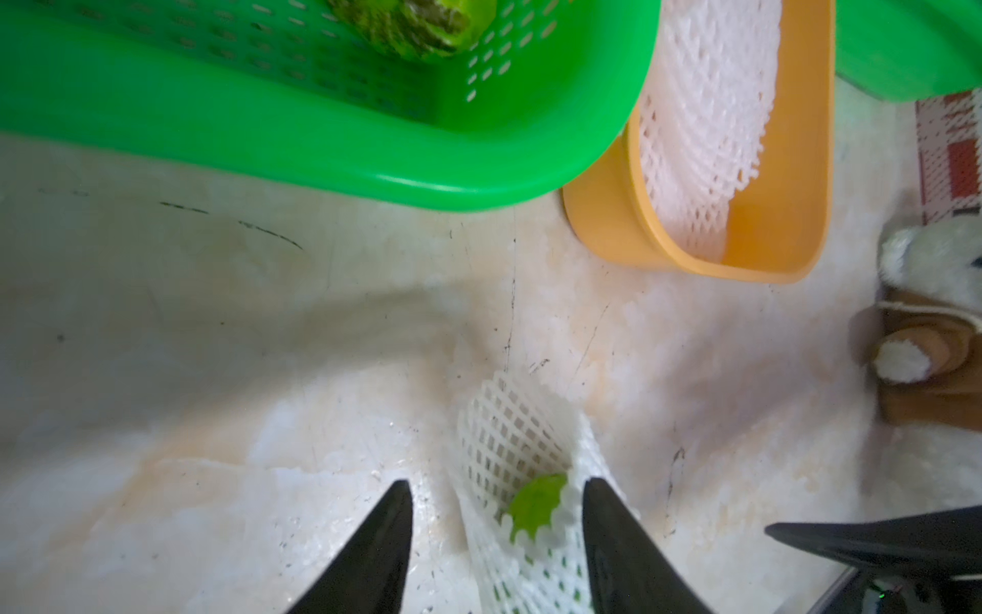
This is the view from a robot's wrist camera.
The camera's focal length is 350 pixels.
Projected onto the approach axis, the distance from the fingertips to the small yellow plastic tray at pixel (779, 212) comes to 158 millimeters.
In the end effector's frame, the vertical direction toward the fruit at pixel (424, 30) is up.
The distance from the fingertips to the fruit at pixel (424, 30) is 145 millimeters.
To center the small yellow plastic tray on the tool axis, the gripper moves 180 millimeters right and 38 millimeters up.
